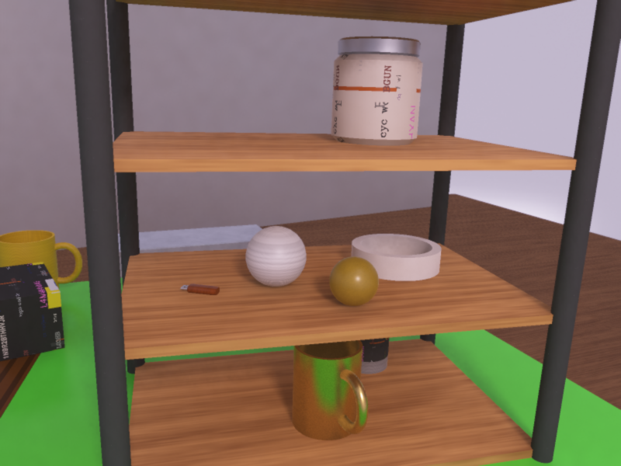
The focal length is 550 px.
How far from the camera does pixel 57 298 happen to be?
67.1cm

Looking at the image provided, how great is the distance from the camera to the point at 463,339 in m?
0.751

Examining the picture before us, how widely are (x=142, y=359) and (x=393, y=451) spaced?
0.306 metres

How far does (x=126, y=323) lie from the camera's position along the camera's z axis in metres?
0.429

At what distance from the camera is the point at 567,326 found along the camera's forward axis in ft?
1.537

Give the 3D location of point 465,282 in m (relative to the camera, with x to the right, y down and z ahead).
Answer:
(0.154, 0.049, 0.550)

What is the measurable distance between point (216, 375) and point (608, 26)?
1.641 ft

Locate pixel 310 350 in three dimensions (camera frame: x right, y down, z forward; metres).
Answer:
(0.000, 0.117, 0.550)

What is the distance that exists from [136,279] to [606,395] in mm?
2160

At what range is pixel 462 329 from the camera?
455 mm

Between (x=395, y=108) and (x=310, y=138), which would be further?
(x=310, y=138)

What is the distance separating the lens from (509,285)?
1.787 ft

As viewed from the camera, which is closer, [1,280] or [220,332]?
[220,332]

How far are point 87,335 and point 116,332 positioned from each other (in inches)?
15.56

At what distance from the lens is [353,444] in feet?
1.661

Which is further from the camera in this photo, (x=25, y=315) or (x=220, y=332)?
(x=25, y=315)

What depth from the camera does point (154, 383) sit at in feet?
1.968
